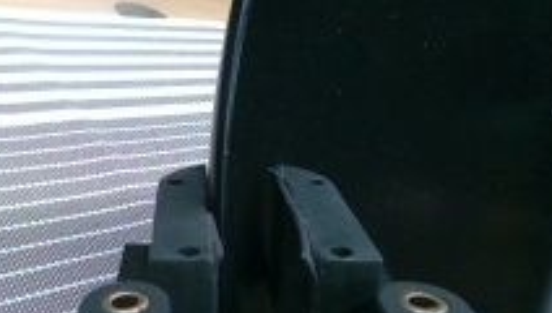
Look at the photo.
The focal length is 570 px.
Q: What's the range from the camera to the spot at pixel column 428, row 108 (cm)? Tell me briefly.
A: Roughly 17.7 centimetres from the viewpoint.
Q: Roughly how far is the spot at pixel column 139, row 45 from the spot at pixel column 428, row 108 in the actual scene (cm)? Tell me briefly.
A: 30.8 centimetres
Q: depth of the spot at pixel column 139, row 45
Use cm. Tell me briefly.
A: It's 43.5 centimetres away.
Q: which is deeper the spot at pixel column 537, row 283 or the spot at pixel column 243, row 100
Tell me briefly.
A: The spot at pixel column 537, row 283, I'd say.
Q: Is the spot at pixel column 519, row 298 further back in the scene than the spot at pixel column 227, row 123?
A: yep
